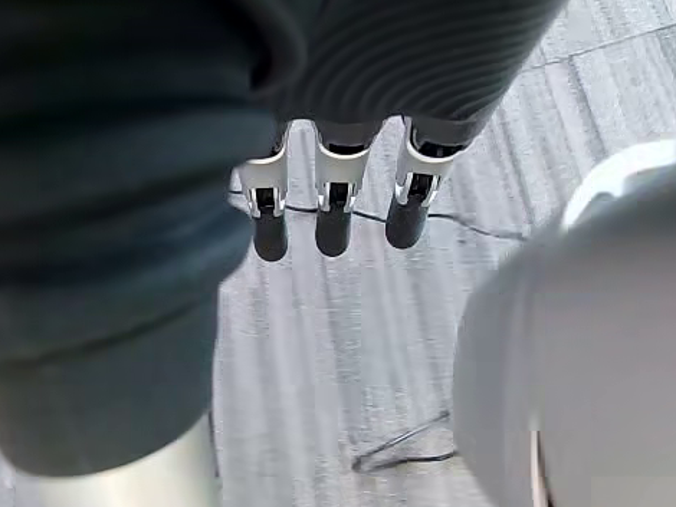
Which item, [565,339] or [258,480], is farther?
[258,480]

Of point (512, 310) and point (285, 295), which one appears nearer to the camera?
point (512, 310)

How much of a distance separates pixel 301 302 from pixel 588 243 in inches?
19.66

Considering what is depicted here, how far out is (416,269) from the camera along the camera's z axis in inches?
21.97

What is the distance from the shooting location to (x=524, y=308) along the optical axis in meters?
0.123

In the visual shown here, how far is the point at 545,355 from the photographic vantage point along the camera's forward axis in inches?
4.45

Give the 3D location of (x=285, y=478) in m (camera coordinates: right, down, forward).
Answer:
(-0.067, 0.289, 0.531)

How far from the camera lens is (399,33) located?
0.075m

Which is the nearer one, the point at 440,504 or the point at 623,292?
the point at 623,292

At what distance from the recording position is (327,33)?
0.233 feet

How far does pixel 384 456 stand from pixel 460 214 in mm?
311

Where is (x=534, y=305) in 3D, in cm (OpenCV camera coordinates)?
(5.2, 1.4, 11.9)

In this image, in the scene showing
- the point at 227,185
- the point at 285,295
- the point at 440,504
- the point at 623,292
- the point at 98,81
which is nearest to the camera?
the point at 98,81

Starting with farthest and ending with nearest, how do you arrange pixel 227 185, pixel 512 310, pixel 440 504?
pixel 440 504 → pixel 512 310 → pixel 227 185

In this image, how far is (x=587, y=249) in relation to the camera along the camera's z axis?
4.23 inches

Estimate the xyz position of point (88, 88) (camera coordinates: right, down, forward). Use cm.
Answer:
(-2.5, -1.7, 4.4)

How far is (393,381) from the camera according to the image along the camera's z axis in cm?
52.8

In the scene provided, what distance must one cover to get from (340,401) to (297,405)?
2.34 inches

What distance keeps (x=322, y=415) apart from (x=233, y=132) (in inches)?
20.80

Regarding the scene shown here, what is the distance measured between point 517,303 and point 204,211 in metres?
0.098

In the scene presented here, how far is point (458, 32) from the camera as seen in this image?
77 millimetres

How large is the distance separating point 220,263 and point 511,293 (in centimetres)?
9.7

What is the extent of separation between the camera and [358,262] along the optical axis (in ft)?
1.911
